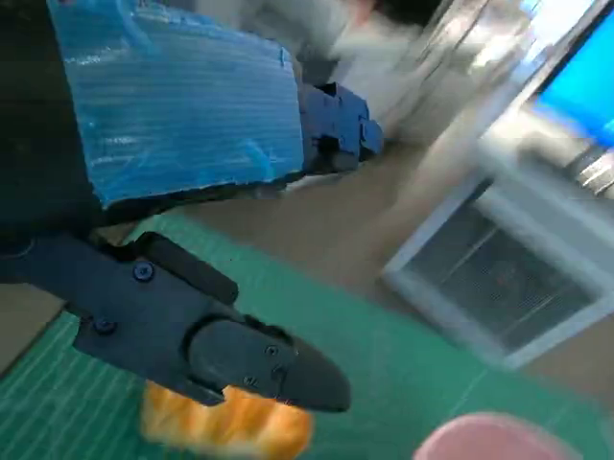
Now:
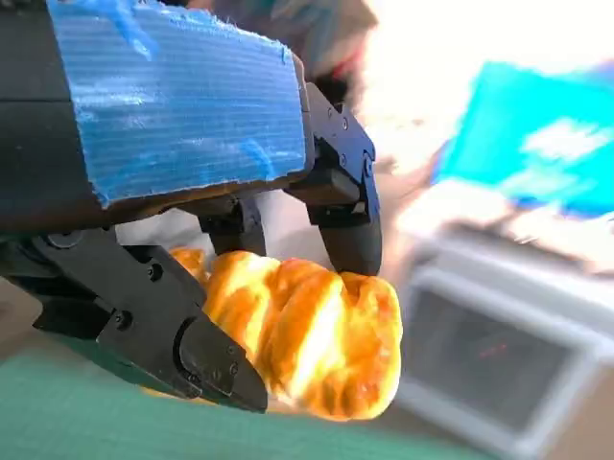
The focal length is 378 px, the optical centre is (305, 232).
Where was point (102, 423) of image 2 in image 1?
[252, 274]
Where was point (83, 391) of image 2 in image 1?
[233, 243]
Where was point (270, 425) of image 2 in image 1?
[380, 305]
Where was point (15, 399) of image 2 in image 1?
[184, 238]
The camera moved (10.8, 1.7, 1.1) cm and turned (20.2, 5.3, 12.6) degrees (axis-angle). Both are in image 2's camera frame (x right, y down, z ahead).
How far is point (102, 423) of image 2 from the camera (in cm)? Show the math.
Same point in image 1: (252, 274)
Lens distortion: small
With the camera's turn undone = (252, 274) rotated by (-20.2, -5.3, -12.6) degrees = (235, 439)
Disparity in x = 235 − 102 = 133 px
Pixels from centre = 235 − 305 = -70 px
Depth = (focal length × move right − pixels from centre × move ahead) / disparity = (378 × 10.8 − (-70) × 1.1) / 133 = (4082.4 − (-77)) / 133 = 4159.4 / 133 = 31.3 cm
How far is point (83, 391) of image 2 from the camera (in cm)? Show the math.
Same point in image 1: (233, 243)
Lens distortion: small
With the camera's turn undone = (233, 243) rotated by (-20.2, -5.3, -12.6) degrees = (208, 407)
Disparity in x = 208 − 83 = 125 px
Pixels from centre = 208 − 305 = -97 px
Depth = (focal length × move right − pixels from centre × move ahead) / disparity = (378 × 10.8 − (-97) × 1.1) / 125 = (4082.4 − (-106.7)) / 125 = 4189.1 / 125 = 33.5 cm
